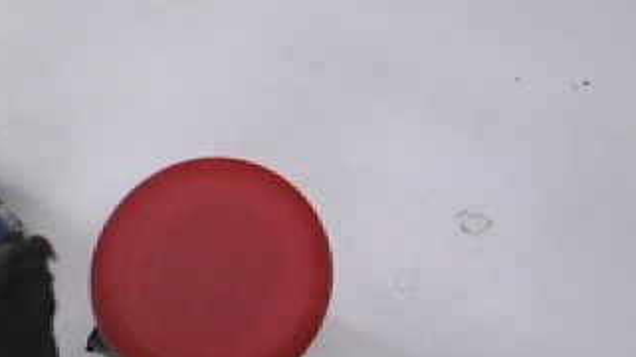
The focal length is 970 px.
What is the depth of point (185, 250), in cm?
15.7
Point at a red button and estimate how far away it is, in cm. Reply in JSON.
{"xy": [212, 262], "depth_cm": 15.7}
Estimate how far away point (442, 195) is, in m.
0.250
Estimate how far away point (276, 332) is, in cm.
15.5
